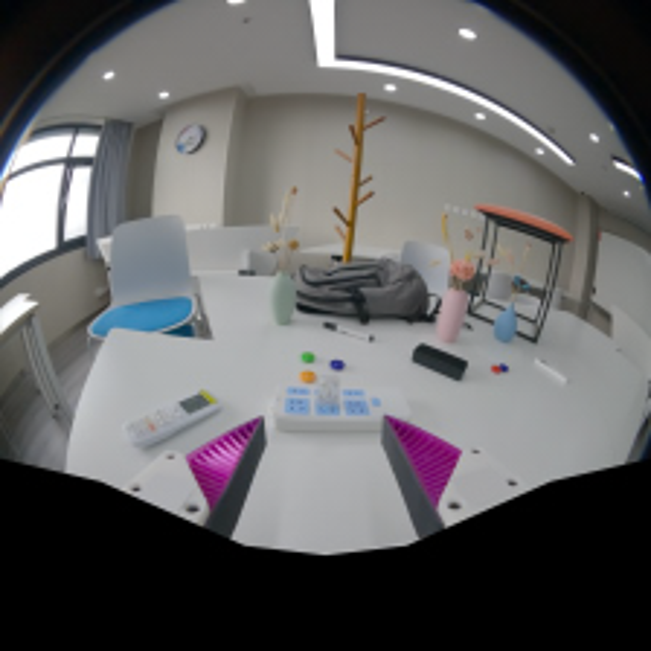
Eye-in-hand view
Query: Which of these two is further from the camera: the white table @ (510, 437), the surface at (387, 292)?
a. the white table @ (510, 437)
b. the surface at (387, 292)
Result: b.
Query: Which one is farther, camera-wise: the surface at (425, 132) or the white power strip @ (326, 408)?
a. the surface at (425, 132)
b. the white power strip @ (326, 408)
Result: a.
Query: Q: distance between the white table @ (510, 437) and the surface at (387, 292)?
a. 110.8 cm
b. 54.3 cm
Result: b.
